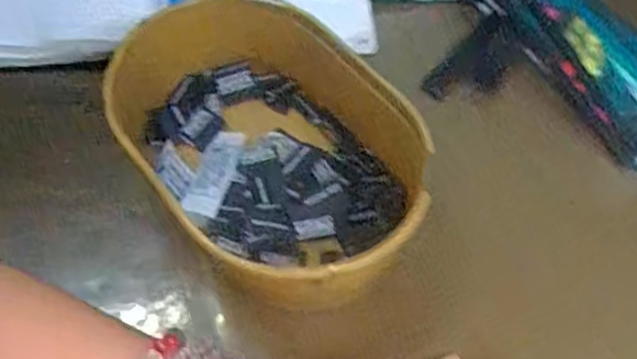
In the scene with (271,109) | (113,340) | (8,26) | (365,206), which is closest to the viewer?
(113,340)

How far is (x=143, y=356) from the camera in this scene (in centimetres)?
27.3

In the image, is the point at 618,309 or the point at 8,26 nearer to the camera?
the point at 618,309

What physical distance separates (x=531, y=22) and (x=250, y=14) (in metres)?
0.187

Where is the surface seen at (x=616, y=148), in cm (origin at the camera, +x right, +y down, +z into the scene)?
(18.1, -1.9, 39.2)

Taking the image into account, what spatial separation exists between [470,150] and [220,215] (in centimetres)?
15.5

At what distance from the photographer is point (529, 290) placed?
0.381m

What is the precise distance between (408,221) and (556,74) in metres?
0.181

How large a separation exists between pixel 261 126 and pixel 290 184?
0.157ft

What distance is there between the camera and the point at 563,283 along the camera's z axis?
38.1cm

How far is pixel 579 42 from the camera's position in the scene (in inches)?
16.51

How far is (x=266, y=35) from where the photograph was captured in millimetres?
403

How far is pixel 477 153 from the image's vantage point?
1.297 ft

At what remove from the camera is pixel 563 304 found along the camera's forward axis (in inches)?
14.79

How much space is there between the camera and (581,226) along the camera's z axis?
1.259ft

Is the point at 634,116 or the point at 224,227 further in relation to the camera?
the point at 634,116

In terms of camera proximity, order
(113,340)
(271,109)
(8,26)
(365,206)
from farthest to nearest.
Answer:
(8,26)
(271,109)
(365,206)
(113,340)

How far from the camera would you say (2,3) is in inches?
26.13

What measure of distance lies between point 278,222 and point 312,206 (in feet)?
0.067

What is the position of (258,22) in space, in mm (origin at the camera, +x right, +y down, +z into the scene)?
(-35, -93, 384)

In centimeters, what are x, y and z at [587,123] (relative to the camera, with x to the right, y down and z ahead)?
(16.6, -3.5, 39.9)

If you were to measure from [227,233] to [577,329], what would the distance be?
204mm

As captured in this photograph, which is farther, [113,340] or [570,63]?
[570,63]
